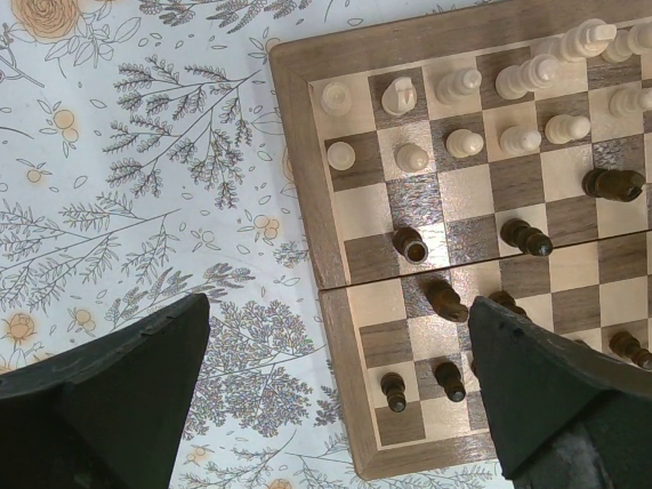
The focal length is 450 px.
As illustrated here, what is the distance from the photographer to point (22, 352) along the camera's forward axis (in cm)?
31.8

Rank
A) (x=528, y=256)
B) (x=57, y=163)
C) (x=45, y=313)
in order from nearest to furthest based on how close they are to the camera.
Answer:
(x=528, y=256) < (x=57, y=163) < (x=45, y=313)

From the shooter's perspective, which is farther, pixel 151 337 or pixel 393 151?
pixel 393 151

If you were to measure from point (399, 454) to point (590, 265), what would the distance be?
0.177m

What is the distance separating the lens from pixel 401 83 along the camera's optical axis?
21.5 cm

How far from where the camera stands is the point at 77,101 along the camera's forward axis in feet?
0.917

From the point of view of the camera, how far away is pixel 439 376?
282 millimetres

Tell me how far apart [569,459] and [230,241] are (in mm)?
246

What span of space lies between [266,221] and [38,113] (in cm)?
15.6

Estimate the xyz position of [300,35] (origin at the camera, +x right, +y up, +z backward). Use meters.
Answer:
(-0.015, 0.125, -0.268)

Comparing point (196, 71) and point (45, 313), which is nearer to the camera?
point (196, 71)

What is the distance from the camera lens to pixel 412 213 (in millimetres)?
264

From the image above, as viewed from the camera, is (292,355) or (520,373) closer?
(520,373)

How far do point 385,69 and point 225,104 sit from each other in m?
0.101

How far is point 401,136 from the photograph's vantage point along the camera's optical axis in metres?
0.255

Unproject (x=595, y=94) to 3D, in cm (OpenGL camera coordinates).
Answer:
(15.4, 8.6, -24.7)

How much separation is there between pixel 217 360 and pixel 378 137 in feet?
0.619

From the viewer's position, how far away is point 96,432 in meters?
0.083

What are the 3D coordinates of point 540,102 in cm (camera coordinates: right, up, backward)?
(12.2, 8.1, -24.9)

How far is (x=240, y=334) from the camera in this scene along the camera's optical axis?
0.312 meters

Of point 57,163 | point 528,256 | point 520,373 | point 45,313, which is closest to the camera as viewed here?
point 520,373

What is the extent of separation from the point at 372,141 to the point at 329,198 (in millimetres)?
41

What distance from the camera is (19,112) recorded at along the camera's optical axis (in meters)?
0.282
